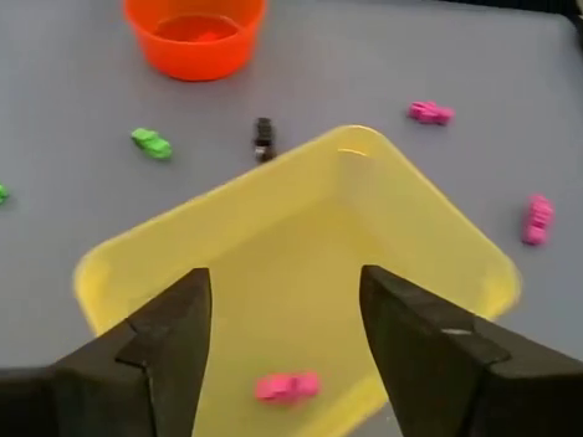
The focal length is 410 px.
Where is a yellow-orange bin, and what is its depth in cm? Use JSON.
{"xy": [337, 209], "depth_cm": 28.4}
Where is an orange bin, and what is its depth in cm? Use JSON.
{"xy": [195, 32], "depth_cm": 37.9}
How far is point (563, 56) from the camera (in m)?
0.389
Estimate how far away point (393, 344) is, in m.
0.087
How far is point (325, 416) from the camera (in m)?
0.212
